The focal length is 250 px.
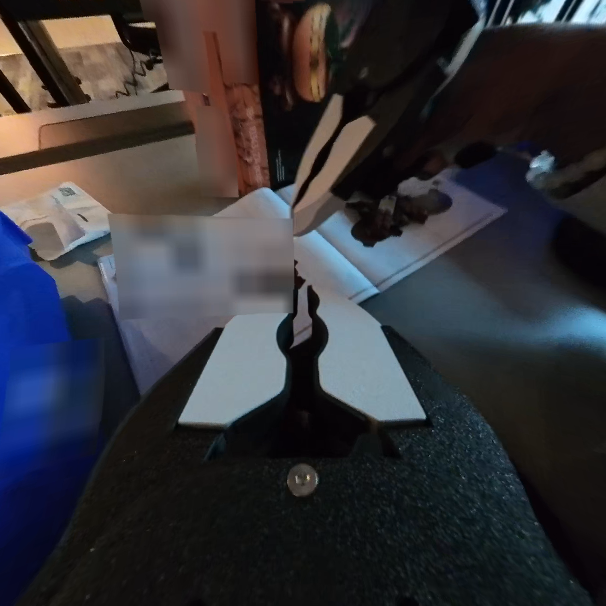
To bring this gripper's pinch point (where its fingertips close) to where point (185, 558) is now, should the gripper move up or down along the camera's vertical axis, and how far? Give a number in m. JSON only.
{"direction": "down", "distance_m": 0.050}

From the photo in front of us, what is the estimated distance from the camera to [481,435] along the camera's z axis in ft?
0.198

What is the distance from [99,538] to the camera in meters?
0.046

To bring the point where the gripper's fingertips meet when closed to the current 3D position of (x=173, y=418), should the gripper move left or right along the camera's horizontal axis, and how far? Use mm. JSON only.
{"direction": "left", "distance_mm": 33}

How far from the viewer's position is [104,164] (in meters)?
0.333

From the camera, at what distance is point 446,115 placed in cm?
14.4

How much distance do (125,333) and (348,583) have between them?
21.5 cm

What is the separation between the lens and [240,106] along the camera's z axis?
224 millimetres

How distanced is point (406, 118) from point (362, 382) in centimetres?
12.5

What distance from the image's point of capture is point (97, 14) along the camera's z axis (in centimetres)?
106.5

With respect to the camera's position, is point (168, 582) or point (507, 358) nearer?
point (168, 582)

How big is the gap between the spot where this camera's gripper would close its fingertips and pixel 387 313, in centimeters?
9.7

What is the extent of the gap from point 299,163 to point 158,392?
293 mm

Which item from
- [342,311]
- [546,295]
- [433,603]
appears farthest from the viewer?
[546,295]

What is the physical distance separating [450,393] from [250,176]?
0.916 feet

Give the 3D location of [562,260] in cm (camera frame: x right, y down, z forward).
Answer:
(25.1, -4.1, 24.5)

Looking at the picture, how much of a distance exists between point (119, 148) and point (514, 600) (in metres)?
0.503

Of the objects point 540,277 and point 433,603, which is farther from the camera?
point 540,277

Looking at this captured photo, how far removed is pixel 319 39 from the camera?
0.218 meters

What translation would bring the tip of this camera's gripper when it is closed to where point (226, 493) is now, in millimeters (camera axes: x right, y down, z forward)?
(-15, 45, -96)

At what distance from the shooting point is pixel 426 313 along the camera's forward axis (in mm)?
210

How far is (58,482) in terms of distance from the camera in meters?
0.110

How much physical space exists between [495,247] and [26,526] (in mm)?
361

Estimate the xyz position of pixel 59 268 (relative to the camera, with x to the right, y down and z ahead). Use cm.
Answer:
(-22.3, -3.2, 23.3)

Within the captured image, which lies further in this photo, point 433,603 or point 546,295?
point 546,295

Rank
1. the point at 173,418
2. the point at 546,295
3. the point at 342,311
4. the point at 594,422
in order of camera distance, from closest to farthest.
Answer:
the point at 173,418
the point at 342,311
the point at 594,422
the point at 546,295

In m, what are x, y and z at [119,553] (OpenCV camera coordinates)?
(-0.030, 0.041, 0.041)
